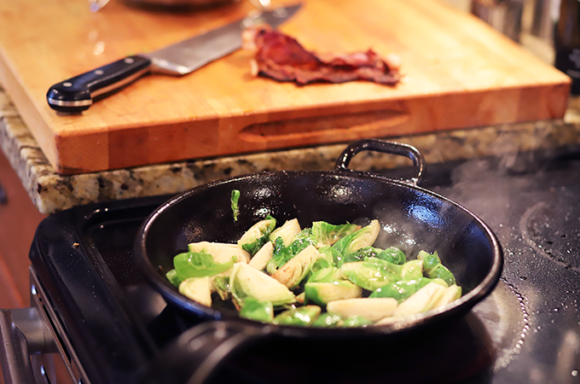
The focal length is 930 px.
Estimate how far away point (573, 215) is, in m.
0.888
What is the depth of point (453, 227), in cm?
76.3
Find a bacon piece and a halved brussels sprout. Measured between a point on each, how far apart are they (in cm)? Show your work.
Bacon piece: pixel (312, 64), depth ≈ 98.9 cm
Halved brussels sprout: pixel (363, 307), depth ≈ 68.2 cm
Gap across the image ≈ 22.2 cm
Depth gap = 98.9 - 68.2 = 30.7 cm
Distance = √(gap across the image² + depth gap²) = √(22.2² + 30.7²) = 37.9 cm
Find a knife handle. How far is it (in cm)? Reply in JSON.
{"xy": [95, 84], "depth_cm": 88.7}
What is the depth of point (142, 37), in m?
1.092
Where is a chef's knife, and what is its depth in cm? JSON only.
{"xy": [157, 62], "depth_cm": 96.8}
